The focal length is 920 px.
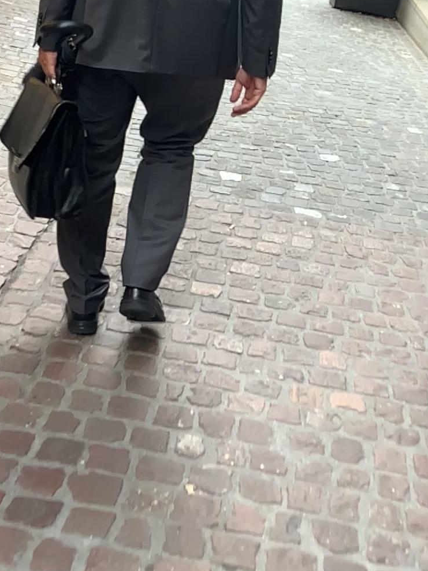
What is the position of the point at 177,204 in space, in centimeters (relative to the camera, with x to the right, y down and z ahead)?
(-10, -21, 237)

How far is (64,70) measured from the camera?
2.20 m

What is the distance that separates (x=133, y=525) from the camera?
75.2 inches

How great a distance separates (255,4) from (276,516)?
1.15 m

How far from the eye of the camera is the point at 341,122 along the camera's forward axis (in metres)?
4.80

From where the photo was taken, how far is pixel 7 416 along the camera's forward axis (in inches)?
85.9

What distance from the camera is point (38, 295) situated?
2.72m

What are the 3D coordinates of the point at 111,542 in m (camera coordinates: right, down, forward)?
(-0.20, 0.50, 1.86)

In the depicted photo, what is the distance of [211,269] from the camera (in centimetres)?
310

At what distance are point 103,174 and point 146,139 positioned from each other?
21cm

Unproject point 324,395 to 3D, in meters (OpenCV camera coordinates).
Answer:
(0.29, 0.29, 2.47)

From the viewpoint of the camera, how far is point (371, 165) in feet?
14.1

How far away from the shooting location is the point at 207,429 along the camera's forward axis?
2248 mm

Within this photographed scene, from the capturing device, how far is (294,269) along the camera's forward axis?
3188 mm
